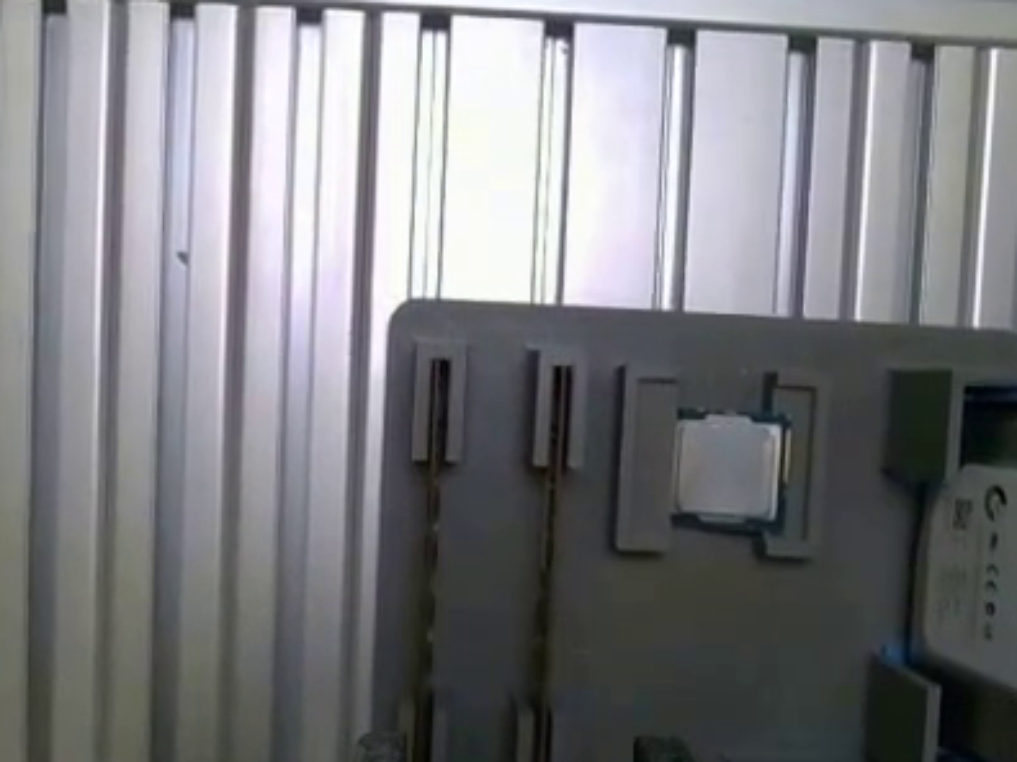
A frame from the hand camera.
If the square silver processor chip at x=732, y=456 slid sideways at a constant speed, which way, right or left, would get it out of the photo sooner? Right.
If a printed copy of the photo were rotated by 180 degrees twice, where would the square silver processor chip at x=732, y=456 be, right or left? Right.
